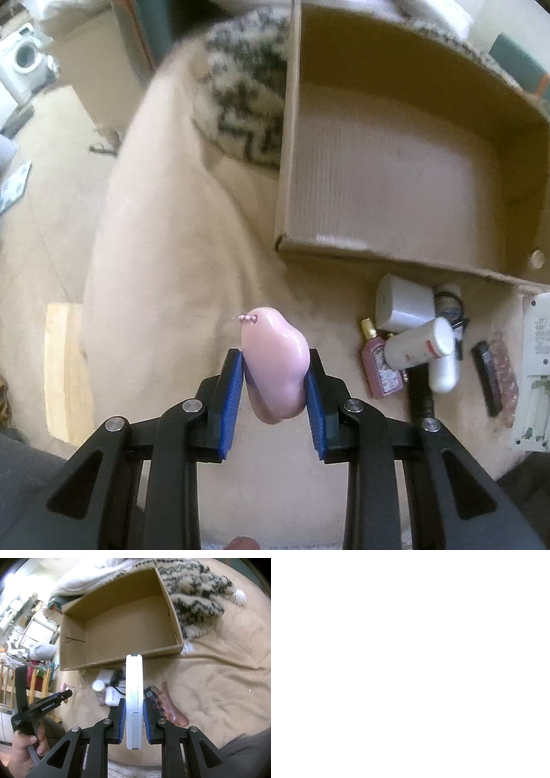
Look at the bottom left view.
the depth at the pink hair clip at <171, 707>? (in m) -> Approx. 0.181 m
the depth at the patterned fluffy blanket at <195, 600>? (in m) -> Approx. 0.155 m
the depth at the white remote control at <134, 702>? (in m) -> Approx. 0.111 m
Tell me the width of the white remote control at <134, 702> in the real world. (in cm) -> Approx. 1.9 cm
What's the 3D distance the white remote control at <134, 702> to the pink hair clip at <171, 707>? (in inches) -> Approx. 4.0 in
